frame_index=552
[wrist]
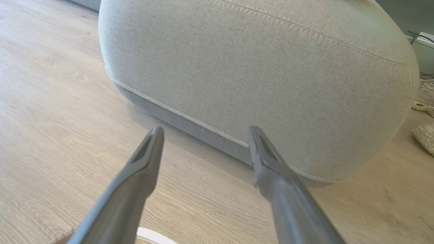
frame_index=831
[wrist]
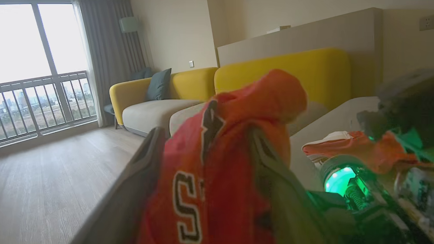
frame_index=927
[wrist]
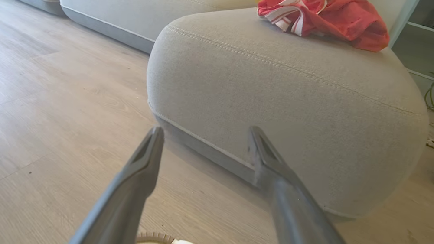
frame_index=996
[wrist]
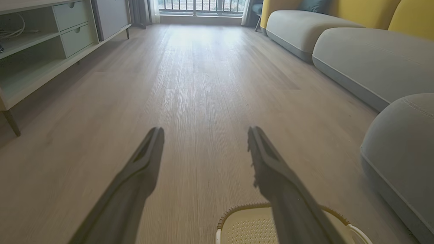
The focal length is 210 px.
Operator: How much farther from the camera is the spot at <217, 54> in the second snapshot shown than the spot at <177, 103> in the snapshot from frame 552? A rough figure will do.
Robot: 205 cm.
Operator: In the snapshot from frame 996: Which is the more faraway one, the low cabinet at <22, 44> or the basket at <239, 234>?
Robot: The low cabinet.
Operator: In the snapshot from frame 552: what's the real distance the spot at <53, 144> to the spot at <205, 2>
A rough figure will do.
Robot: About 44 cm.
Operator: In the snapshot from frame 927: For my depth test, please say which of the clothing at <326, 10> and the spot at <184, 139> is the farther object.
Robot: The spot at <184, 139>.
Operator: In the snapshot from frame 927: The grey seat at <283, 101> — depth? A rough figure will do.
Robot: About 37 cm.
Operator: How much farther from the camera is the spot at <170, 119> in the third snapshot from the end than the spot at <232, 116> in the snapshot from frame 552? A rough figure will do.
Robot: 146 cm.
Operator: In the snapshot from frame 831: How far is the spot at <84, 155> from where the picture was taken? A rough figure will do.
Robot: About 222 cm.
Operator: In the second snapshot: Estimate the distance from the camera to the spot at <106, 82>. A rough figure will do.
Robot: About 339 cm.
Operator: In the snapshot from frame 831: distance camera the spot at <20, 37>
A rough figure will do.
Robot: About 278 cm.
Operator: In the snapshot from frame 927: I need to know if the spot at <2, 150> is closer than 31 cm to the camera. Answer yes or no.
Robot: No.
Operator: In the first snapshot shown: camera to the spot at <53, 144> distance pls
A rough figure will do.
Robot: About 46 cm.
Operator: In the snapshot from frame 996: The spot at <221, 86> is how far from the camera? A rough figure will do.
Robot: About 143 cm.
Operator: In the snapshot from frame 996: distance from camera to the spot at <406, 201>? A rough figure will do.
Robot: About 57 cm.
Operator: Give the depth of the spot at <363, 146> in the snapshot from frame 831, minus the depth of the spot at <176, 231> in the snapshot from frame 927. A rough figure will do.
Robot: 7 cm.
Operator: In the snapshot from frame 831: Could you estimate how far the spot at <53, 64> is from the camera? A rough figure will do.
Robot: About 309 cm.
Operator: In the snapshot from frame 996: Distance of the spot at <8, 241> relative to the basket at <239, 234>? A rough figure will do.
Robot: About 62 cm.
